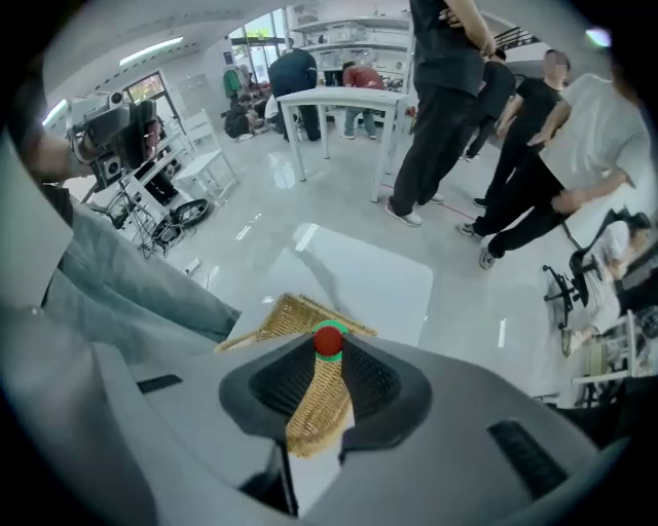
### Find out if the spot at (385, 233) is farther than 1.4 meters from the camera
No

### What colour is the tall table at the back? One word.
White

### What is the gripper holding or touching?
It appears to be gripping a tan woven wicker item.

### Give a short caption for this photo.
Gripper view of a busy workshop

### i need the depth for the basket seen at (299, 318)
Measure in metres.
0.231 meters

